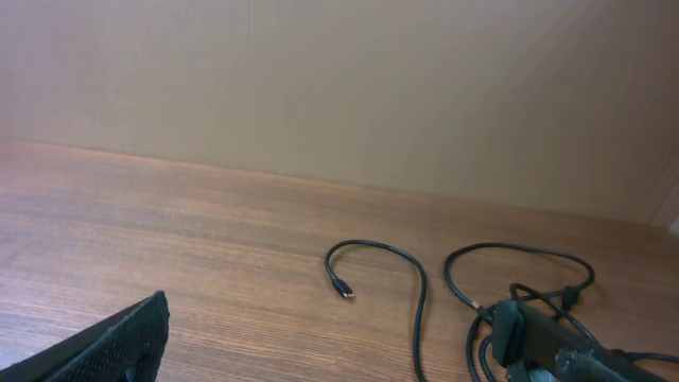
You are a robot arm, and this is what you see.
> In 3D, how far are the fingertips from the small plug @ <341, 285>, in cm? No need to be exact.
29
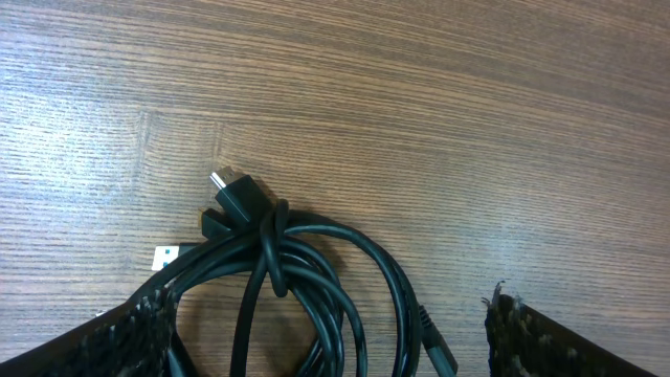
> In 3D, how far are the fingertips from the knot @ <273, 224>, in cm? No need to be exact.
6
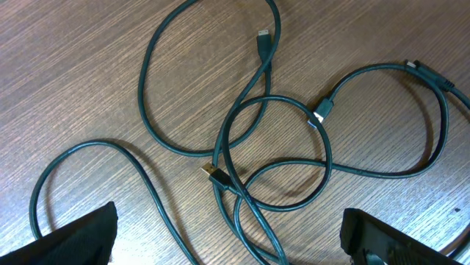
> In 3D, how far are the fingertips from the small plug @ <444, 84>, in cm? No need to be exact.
28
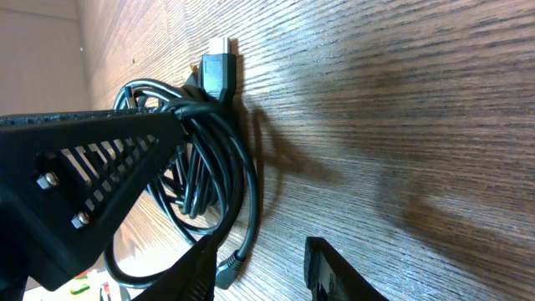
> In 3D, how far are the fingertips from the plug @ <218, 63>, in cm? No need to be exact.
11
